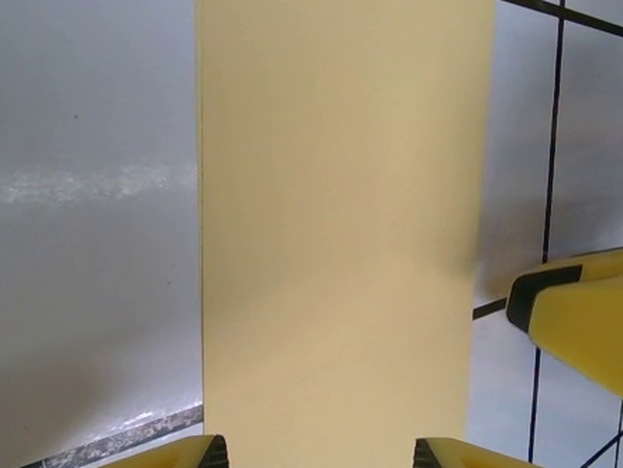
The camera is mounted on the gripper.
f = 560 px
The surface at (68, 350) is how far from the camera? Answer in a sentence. Along the camera's viewing axis, the surface at (68, 350) is 9.7 cm out.
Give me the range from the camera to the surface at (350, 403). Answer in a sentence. The distance between the lens and the surface at (350, 403) is 14.7 cm.
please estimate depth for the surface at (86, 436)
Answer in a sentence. From where the picture was taken, the surface at (86, 436) is about 10.0 cm away.
